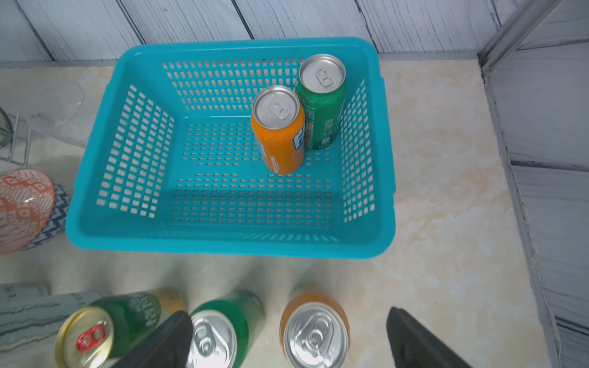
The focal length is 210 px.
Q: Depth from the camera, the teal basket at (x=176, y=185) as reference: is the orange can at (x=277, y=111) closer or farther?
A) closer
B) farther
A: A)
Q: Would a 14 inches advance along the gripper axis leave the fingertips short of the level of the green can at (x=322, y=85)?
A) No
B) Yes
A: A)
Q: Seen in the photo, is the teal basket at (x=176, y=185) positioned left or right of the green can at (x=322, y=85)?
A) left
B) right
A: A)
